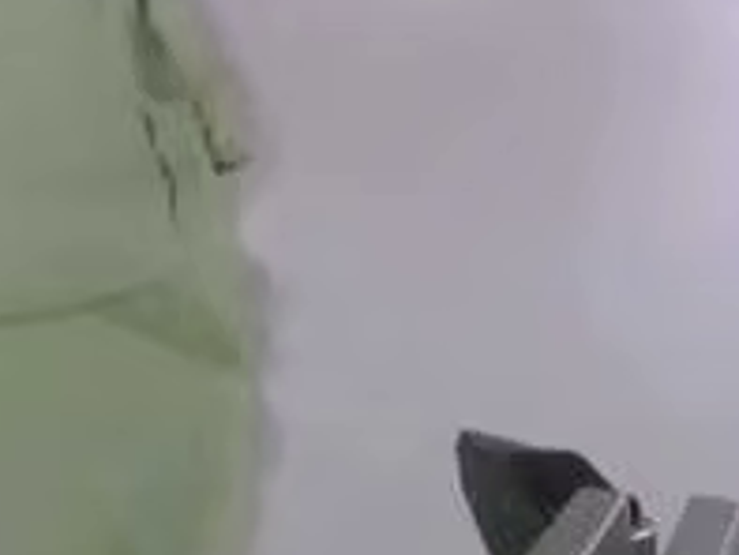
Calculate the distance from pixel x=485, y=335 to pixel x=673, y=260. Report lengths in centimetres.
Best guess: 8.1 centimetres.

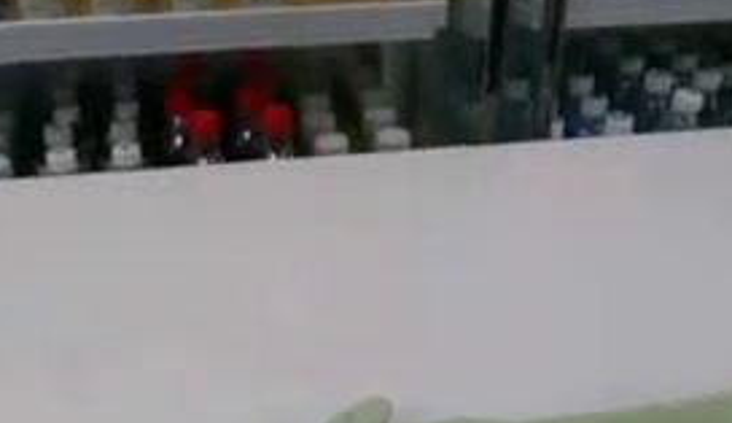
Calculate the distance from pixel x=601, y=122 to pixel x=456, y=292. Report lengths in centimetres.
Best guess: 81.8 centimetres.

